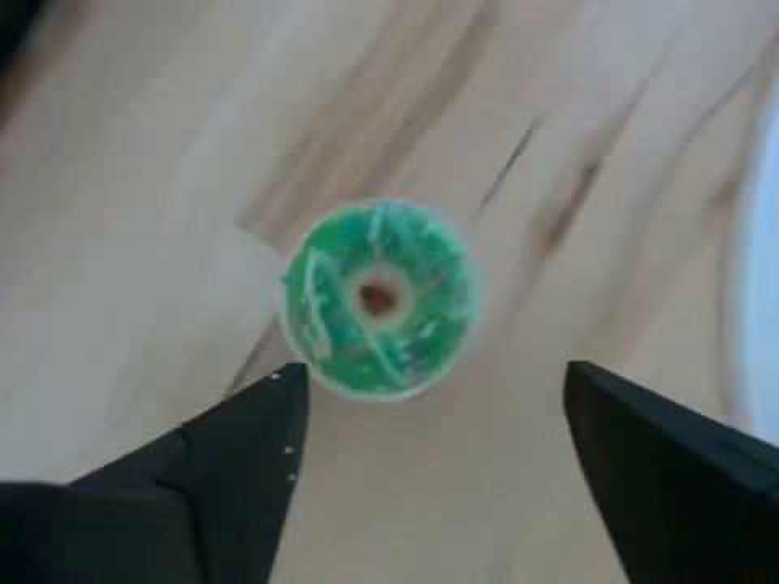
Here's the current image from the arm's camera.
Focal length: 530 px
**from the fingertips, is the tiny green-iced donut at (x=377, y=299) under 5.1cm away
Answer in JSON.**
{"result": true}

